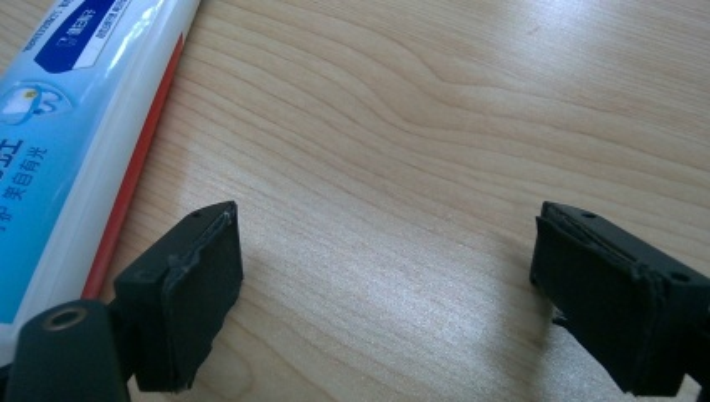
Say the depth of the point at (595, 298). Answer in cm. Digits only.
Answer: 7.0
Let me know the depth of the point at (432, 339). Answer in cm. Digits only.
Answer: 9.6
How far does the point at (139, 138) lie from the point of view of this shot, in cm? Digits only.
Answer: 11.0
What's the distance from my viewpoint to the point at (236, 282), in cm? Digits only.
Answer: 9.4
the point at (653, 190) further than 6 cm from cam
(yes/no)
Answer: Yes
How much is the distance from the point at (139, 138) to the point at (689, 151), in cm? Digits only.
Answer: 18.0
